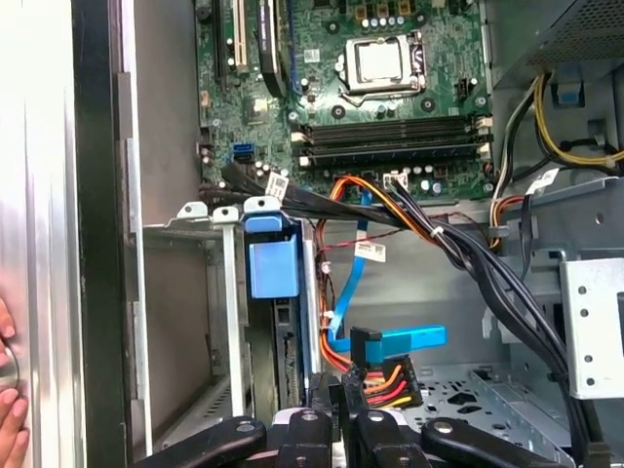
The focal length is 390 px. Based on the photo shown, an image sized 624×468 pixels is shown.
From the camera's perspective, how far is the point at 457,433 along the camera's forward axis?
10.4cm

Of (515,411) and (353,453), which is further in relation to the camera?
(515,411)

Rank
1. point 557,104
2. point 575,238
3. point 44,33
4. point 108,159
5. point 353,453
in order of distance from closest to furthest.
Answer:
point 353,453, point 108,159, point 575,238, point 557,104, point 44,33

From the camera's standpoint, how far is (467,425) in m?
0.11

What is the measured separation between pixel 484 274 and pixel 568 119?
192 mm

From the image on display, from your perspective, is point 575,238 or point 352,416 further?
point 575,238

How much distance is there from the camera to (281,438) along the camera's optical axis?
0.354ft

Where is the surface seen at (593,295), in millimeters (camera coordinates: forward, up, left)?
(168, -25, -124)

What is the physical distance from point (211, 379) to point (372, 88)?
0.28m

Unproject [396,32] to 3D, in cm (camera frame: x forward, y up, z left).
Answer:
(32.4, 17.5, -7.2)

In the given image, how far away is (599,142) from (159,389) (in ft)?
1.24

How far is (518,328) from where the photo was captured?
20.7 centimetres

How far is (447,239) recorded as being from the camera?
0.26m

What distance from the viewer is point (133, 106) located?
0.18 m

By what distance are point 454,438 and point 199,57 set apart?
1.131 feet

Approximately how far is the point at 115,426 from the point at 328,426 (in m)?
0.11

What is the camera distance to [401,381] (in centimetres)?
19.0

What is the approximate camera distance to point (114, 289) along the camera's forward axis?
0.17m

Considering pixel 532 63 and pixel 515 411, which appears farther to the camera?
pixel 532 63

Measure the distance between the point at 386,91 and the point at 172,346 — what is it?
25.8 cm

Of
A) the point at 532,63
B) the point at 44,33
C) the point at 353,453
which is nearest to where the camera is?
the point at 353,453

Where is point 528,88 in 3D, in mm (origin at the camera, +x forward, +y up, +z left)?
(322, 127, -184)

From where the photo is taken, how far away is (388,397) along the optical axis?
189 millimetres
